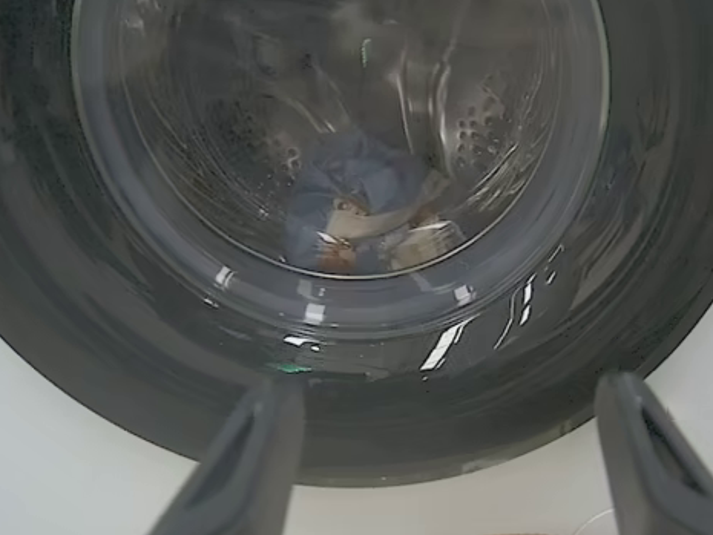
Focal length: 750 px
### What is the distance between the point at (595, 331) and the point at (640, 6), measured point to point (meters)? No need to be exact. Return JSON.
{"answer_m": 0.18}

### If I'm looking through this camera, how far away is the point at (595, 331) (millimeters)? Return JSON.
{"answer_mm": 422}

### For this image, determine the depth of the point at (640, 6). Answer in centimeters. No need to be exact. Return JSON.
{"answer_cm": 35}

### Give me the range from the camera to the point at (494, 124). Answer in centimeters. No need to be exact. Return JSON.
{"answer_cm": 44}

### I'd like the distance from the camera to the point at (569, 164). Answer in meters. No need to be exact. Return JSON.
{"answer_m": 0.42}

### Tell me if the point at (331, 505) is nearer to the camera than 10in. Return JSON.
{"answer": false}

